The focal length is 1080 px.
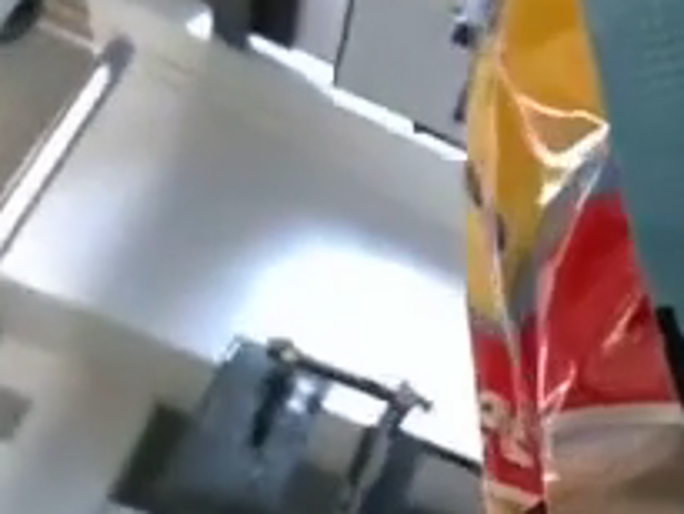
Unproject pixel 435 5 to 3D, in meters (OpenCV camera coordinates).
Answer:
(0.346, -0.895, 3.972)

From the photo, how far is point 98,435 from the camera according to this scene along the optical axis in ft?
14.132

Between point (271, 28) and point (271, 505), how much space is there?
1.974 metres

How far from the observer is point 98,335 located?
434.9 cm

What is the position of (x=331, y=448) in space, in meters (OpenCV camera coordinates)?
(-0.022, 0.606, 3.499)

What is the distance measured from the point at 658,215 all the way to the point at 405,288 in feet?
14.005

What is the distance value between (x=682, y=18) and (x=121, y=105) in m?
4.574

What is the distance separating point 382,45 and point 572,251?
4174 mm

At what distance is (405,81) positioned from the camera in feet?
13.798

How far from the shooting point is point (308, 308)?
429.9cm

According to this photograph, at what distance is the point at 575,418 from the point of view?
0.073 m

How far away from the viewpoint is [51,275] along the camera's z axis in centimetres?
434.2

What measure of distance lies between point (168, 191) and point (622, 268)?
4.416 m

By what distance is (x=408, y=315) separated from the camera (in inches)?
168.86

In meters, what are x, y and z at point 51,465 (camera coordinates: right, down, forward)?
(-1.014, 0.769, 4.282)

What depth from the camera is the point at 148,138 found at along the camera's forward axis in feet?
14.749

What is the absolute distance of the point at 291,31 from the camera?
4506 mm
